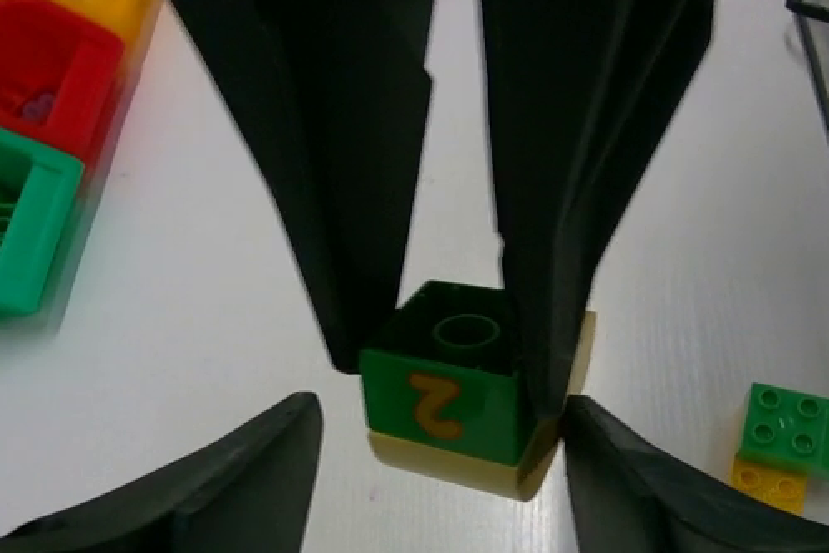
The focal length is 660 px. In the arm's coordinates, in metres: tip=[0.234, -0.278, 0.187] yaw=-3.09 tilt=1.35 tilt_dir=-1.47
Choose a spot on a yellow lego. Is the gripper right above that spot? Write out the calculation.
Yellow lego: at (781, 489)
Going straight down, the gripper lands at: (431, 396)
Error right in the image ~ 0.109 m
Error up in the image ~ 0.008 m (as if seen from straight overhead; perspective puts the point's pixel below the landing spot)
Image right, in the arm's axes = (cos(yaw), sin(yaw)) = (cos(-3.09), sin(-3.09)) = (-0.999, -0.052)
Image up, in the arm's axes = (-sin(yaw), cos(yaw)) = (0.052, -0.999)
Move = error right * image right + error up * image up = 0.109 * (-0.999, -0.052) + 0.008 * (0.052, -0.999) = (-0.108, -0.014) m
New position = tip + move = (0.234, -0.278) + (-0.108, -0.014) = (0.126, -0.292) m
Distance to move = sqrt((-0.108)**2 + (-0.014)**2) = 0.109 m
Lined up (within 0.02 m)? 0.109 >= 0.02, so no
